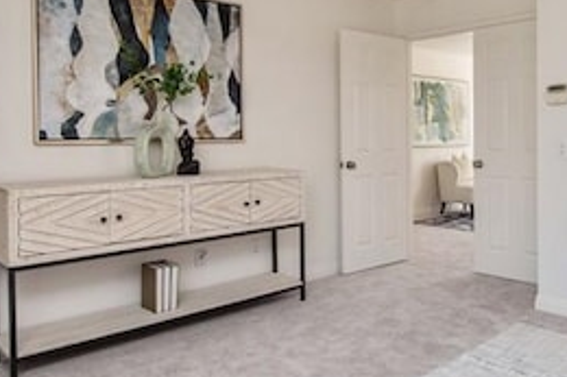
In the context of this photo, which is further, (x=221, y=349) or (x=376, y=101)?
(x=376, y=101)

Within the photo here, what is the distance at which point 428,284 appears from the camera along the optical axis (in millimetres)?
4441

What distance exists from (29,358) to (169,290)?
0.76 meters

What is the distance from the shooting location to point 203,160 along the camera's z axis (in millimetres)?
4191

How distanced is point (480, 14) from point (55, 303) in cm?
377

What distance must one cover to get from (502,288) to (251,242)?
1963mm

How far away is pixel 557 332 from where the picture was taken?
3244 mm

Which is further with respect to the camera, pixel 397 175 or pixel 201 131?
pixel 397 175

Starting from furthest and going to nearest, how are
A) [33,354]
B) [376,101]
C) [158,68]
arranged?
[376,101]
[158,68]
[33,354]

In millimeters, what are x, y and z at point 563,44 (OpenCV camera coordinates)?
(1875, -961, 3439)

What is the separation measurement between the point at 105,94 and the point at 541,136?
286cm

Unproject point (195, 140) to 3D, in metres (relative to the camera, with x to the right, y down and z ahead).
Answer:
(-0.57, -0.35, 4.09)

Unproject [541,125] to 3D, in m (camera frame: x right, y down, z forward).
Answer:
(1.79, -0.44, 3.63)

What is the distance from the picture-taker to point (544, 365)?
111 inches

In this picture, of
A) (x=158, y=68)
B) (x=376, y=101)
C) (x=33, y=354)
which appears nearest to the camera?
(x=33, y=354)

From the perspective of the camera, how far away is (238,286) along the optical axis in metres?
4.11

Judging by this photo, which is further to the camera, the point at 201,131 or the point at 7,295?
the point at 201,131

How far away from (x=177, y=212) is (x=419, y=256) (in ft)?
9.07

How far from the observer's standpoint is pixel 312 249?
4749 mm

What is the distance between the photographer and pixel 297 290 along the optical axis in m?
4.39

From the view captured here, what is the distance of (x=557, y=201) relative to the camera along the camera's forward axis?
141 inches

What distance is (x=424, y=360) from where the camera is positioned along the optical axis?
3.01 m

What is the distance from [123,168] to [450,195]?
505 centimetres
